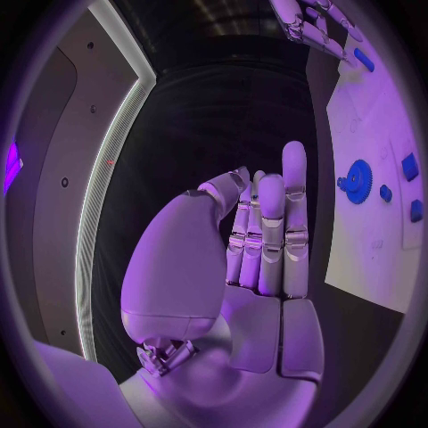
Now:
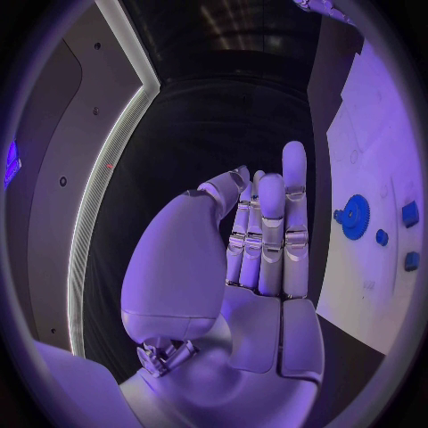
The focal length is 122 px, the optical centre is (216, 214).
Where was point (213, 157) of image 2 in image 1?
[214, 141]
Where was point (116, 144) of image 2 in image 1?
[115, 139]
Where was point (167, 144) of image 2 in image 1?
[167, 133]
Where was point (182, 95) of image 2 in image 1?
[179, 84]
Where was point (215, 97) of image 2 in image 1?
[213, 83]
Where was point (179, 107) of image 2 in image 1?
[177, 96]
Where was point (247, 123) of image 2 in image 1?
[247, 106]
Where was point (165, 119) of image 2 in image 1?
[163, 109]
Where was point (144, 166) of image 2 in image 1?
[145, 157]
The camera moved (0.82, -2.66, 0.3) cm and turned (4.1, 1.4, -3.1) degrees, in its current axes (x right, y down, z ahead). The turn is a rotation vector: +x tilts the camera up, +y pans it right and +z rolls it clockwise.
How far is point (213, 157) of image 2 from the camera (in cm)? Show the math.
Match in image 1: (214, 141)
Lens distortion: too large to triangulate
Depth by eye ≈ 69.5 cm
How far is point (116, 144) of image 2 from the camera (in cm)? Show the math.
Match in image 1: (115, 139)
Lens distortion: too large to triangulate
Depth by eye ≈ 110.6 cm
